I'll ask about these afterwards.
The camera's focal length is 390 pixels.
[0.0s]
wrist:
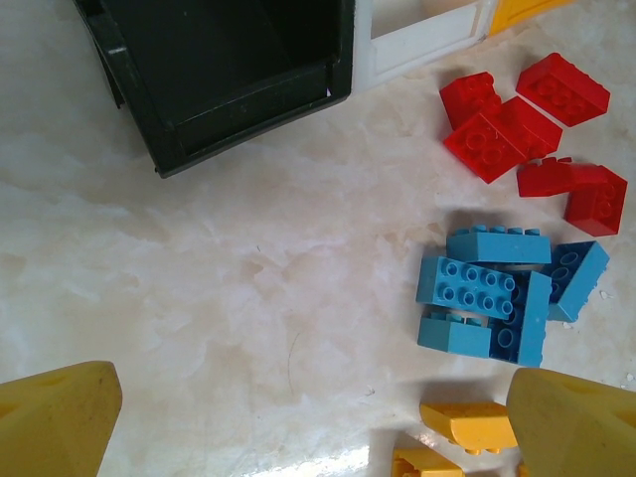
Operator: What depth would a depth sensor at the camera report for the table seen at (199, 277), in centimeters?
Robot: 22.3 centimeters or so.
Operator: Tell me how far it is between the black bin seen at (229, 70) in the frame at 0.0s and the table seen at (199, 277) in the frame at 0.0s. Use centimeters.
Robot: approx 12.8 centimeters
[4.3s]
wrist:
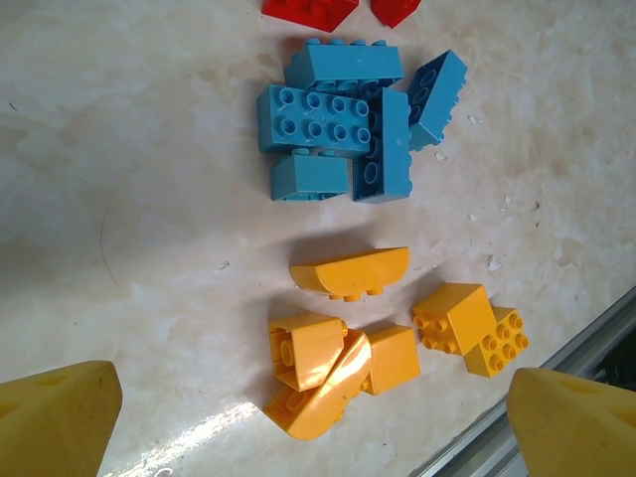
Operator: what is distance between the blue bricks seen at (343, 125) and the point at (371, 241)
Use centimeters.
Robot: About 7.6 centimeters apart.
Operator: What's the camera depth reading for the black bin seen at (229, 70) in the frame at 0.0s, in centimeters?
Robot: It's 23.9 centimeters away.
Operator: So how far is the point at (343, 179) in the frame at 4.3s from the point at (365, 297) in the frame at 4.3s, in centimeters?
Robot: Approximately 8.2 centimeters.
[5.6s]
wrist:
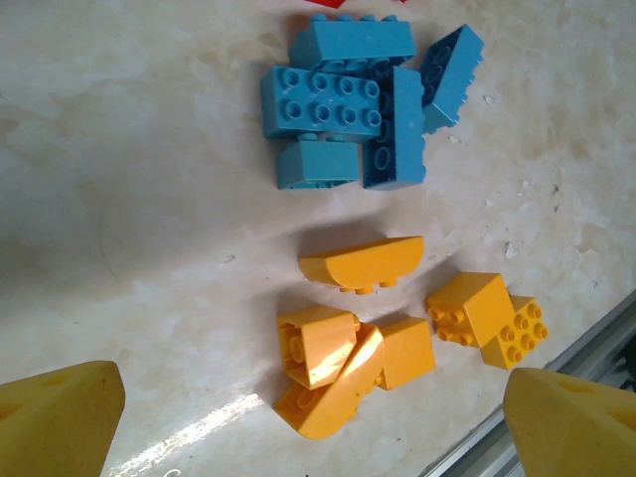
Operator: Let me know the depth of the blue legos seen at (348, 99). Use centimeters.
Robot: Looks like 21.1 centimeters.
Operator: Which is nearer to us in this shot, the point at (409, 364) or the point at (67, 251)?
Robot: The point at (67, 251) is closer.
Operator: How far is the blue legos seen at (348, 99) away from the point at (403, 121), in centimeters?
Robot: Close to 3.3 centimeters.
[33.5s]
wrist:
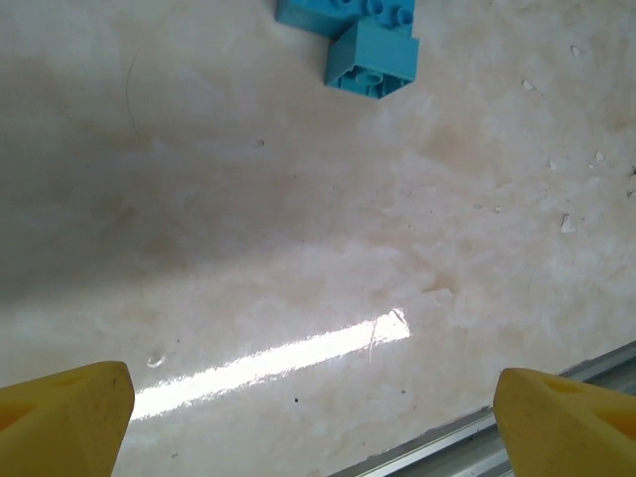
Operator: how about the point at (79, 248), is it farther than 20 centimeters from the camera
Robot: no
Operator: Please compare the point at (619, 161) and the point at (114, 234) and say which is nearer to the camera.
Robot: The point at (114, 234), by the look of it.
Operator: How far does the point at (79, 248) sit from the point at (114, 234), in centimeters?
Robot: Best guess: 1.5 centimeters.
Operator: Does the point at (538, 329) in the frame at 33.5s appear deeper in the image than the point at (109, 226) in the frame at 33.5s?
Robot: yes
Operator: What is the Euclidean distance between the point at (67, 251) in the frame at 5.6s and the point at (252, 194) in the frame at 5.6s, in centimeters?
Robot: Roughly 8.9 centimeters.
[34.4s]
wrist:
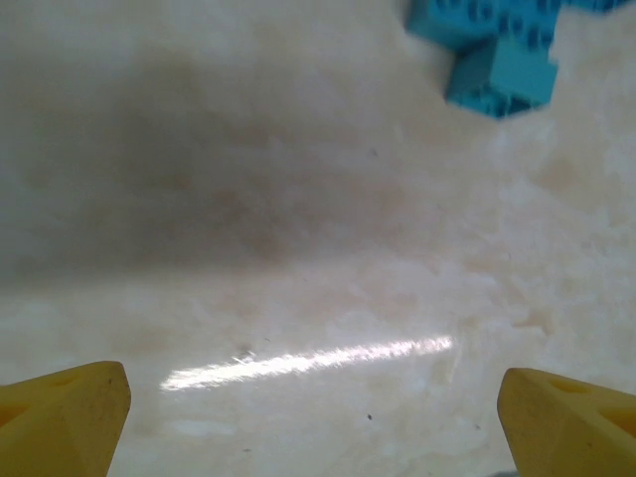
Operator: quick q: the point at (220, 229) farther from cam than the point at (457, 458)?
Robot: no
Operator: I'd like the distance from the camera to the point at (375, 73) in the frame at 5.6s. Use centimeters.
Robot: Around 22.6 centimeters.
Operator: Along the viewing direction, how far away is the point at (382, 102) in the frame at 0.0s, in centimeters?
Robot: Around 27.5 centimeters.
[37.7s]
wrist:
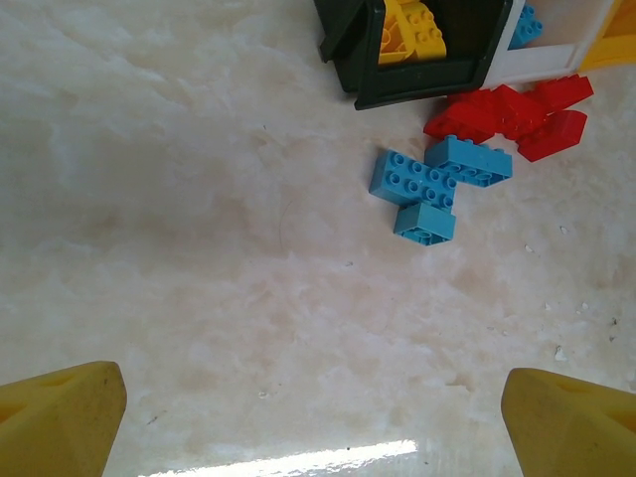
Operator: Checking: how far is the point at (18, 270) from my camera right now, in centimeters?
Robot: Maybe 21.9 centimeters.
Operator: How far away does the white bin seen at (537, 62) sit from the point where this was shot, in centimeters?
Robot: It's roughly 33.8 centimeters from the lens.
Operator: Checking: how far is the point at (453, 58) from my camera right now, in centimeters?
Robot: I'd estimate 30.9 centimeters.
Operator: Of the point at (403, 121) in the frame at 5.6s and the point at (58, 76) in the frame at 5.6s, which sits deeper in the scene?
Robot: The point at (403, 121) in the frame at 5.6s lies farther out.
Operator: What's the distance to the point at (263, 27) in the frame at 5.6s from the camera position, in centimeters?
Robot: About 21.1 centimeters.
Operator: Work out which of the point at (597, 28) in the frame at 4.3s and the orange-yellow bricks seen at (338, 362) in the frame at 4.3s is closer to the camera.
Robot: That's the orange-yellow bricks seen at (338, 362) in the frame at 4.3s.
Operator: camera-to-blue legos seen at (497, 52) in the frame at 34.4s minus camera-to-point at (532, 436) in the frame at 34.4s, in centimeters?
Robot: The blue legos seen at (497, 52) in the frame at 34.4s is 7.5 centimeters farther back.
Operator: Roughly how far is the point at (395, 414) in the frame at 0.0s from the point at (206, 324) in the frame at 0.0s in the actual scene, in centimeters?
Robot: The distance is about 13.5 centimeters.
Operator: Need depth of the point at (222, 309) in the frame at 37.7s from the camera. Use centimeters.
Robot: I'd say 25.3 centimeters.
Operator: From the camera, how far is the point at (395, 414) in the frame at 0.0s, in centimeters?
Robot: About 25.3 centimeters from the camera.
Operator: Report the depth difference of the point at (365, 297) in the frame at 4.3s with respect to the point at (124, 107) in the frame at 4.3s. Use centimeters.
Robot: Estimated 6.1 centimeters.
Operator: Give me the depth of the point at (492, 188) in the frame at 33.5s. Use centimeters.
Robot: Roughly 23.7 centimeters.
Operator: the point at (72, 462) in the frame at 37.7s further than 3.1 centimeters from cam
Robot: yes
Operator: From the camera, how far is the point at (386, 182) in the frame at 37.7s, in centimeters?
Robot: The camera is 28.8 centimeters from the point at (386, 182) in the frame at 37.7s.
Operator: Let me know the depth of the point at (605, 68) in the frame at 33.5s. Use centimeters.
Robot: I'd say 26.9 centimeters.
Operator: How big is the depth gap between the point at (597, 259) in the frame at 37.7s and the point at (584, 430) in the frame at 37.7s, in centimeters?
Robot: 31.1 centimeters farther.
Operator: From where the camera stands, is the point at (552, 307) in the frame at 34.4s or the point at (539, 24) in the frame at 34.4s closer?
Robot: The point at (539, 24) in the frame at 34.4s is nearer.
